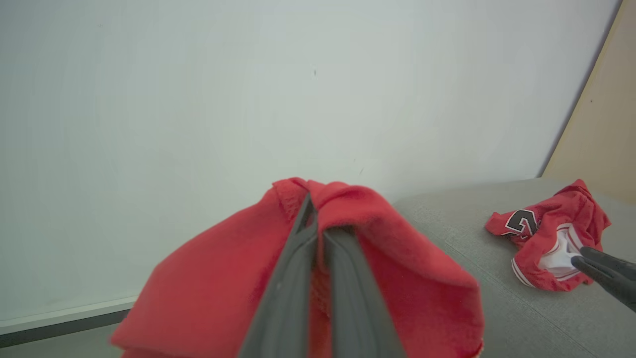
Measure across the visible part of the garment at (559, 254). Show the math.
True span ≈ 14.4 cm
Endpoints: (539, 203), (573, 288)
Span in pixels = √((573 − 539)² + (288 − 203)²) = 92 px
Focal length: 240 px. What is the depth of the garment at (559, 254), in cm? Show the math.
Distance from the camera = focal length × true span ÷ span in pixels = 240 × 14.4 ÷ 92 = 37.6 cm
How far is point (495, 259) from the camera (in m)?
0.425
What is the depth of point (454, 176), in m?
0.876
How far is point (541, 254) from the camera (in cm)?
35.6
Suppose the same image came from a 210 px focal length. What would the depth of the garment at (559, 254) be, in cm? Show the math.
Distance from the camera = focal length × true span ÷ span in pixels = 210 × 14.4 ÷ 92 = 32.9 cm
